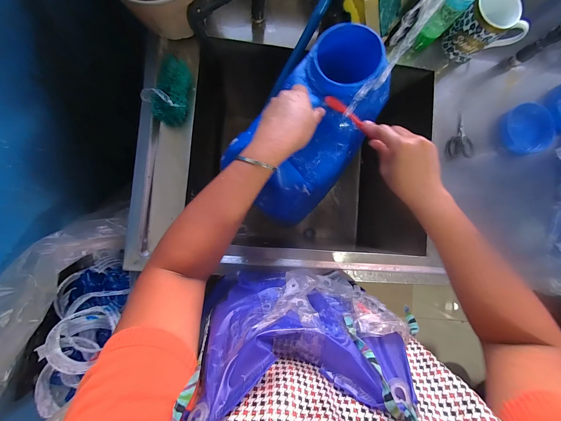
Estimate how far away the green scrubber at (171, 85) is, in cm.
45.2
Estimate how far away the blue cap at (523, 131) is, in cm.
54.9
